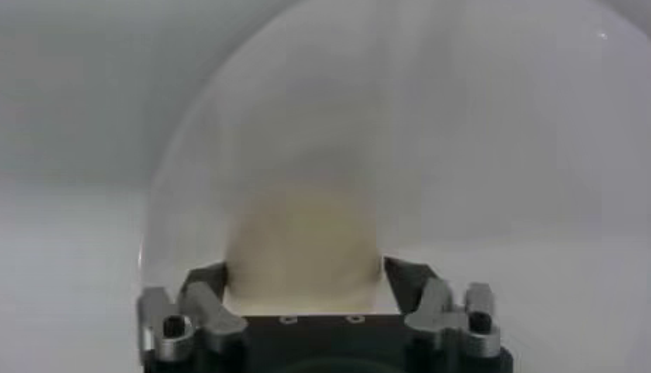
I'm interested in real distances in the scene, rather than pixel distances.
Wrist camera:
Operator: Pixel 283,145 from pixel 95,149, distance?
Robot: 99 mm.
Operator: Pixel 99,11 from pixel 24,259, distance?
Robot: 136 mm.
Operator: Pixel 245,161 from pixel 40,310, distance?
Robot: 137 mm.
